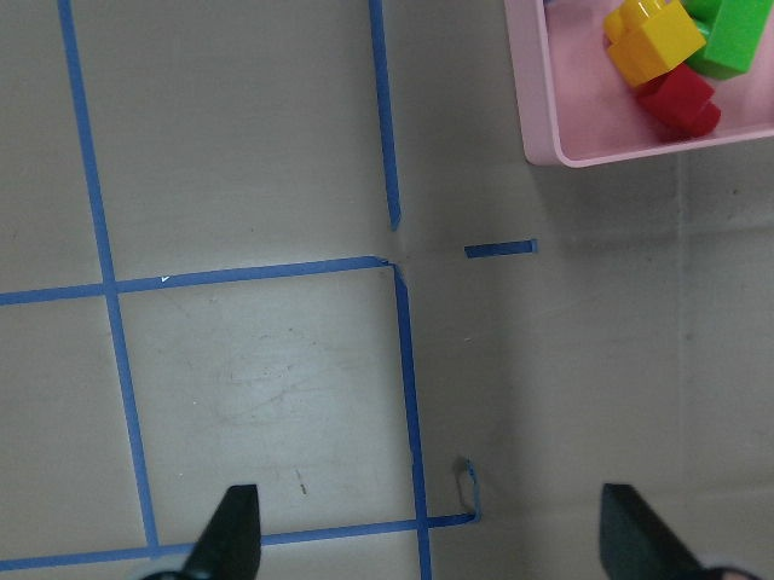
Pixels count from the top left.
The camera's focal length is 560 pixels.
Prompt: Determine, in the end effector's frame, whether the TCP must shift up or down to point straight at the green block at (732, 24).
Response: up

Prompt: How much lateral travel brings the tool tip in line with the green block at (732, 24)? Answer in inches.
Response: right: 9.4

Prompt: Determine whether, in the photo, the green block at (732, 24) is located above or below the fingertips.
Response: above

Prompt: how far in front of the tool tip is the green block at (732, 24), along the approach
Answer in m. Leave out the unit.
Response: 0.284

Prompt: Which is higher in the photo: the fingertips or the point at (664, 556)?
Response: the fingertips

